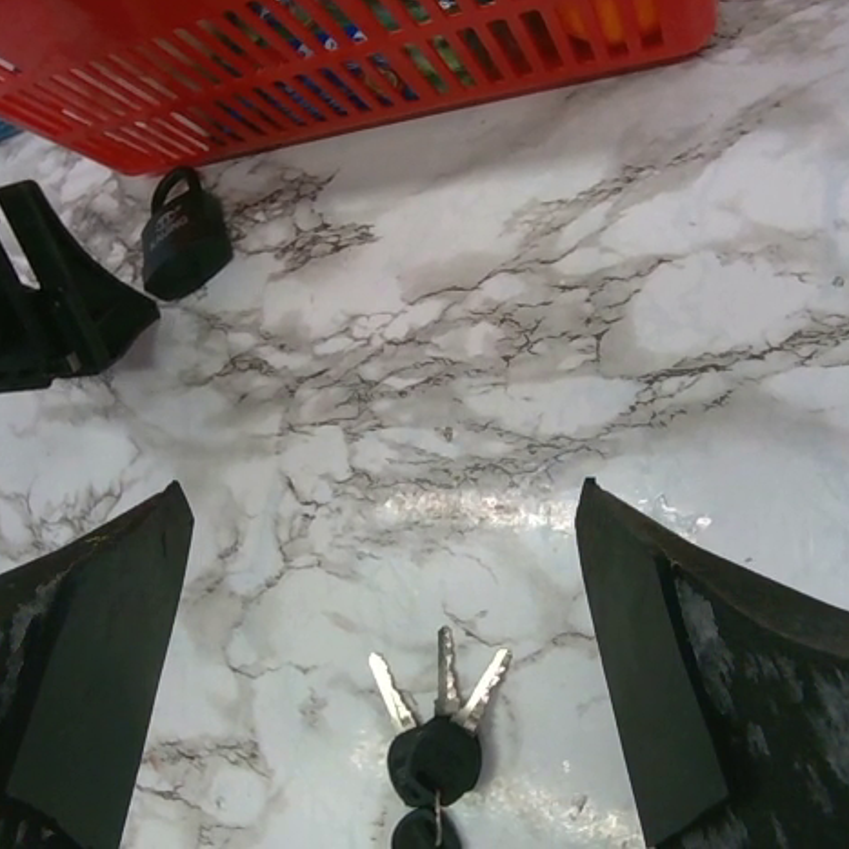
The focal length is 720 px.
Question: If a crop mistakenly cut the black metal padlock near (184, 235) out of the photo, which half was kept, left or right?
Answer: Right.

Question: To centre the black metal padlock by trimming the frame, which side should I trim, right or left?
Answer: Right.

